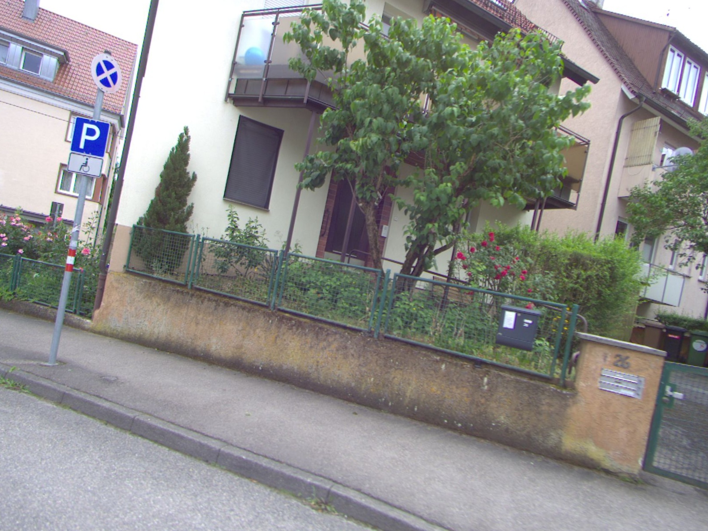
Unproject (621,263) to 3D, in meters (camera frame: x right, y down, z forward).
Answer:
(4.66, -0.03, 7.88)

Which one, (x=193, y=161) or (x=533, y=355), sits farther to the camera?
(x=193, y=161)

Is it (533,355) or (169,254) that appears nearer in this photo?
(533,355)

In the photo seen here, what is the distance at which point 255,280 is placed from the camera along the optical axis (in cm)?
681

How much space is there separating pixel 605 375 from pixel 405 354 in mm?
1942

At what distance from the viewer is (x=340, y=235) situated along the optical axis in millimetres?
9211

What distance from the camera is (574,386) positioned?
4.47 meters

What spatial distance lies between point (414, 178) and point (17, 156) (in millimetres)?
26700

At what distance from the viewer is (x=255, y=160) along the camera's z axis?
8126 mm

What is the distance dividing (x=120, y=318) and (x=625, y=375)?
6738 mm

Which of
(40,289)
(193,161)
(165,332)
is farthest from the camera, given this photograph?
(40,289)

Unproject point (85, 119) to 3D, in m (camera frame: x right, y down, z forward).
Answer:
(-3.21, -1.67, 5.10)

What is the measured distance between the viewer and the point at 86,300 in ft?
26.4

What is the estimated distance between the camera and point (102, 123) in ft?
16.7

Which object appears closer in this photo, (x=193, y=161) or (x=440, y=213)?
(x=440, y=213)

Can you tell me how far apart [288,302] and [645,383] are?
168 inches

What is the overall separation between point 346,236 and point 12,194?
24.5 metres

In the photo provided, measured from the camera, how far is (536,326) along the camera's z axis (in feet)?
14.8

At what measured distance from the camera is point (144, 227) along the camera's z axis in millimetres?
6995

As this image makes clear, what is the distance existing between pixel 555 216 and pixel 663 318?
15.0 ft

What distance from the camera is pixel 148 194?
7.14 metres

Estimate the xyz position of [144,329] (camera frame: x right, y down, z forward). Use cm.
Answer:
(-320, 94, 648)

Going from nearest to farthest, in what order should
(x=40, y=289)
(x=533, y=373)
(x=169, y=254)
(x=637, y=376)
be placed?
(x=637, y=376) < (x=533, y=373) < (x=169, y=254) < (x=40, y=289)
